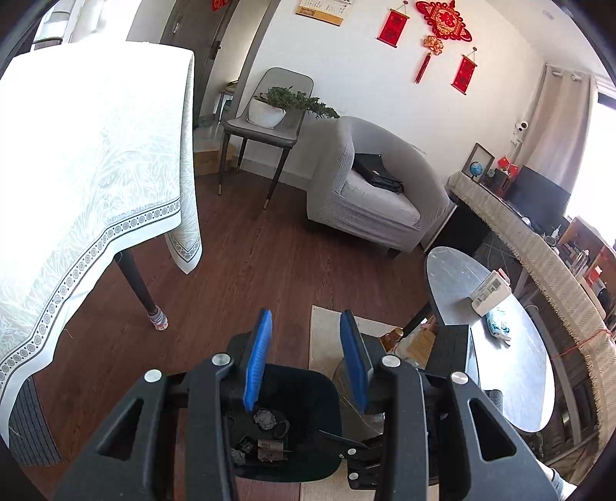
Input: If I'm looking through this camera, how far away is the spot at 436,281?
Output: 35 cm
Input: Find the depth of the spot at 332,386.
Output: 40 cm
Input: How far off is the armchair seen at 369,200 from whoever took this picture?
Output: 112 cm
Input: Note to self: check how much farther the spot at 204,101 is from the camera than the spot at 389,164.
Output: 67 cm
